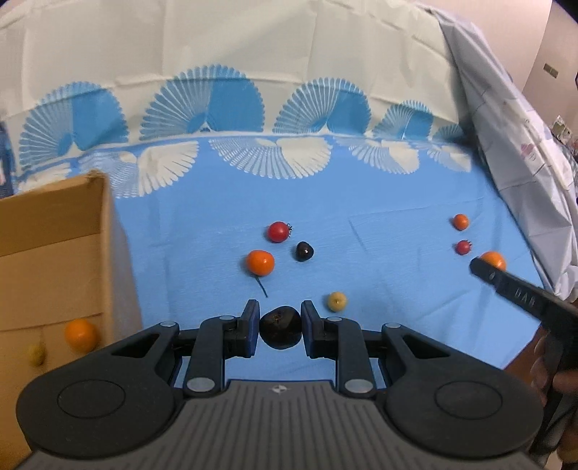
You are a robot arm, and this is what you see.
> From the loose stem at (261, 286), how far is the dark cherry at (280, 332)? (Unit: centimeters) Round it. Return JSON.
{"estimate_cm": 22}
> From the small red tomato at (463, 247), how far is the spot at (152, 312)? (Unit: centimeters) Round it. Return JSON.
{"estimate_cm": 57}
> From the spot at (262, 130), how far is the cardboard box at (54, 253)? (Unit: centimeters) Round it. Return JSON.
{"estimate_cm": 49}
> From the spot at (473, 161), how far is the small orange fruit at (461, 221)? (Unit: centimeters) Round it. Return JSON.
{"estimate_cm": 46}
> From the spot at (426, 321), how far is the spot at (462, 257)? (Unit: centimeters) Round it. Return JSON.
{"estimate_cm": 21}
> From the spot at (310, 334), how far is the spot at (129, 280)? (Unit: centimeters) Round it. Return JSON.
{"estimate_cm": 28}
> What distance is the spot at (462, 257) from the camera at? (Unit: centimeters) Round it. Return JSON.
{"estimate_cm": 47}
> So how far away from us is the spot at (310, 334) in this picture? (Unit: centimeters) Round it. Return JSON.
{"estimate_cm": 11}
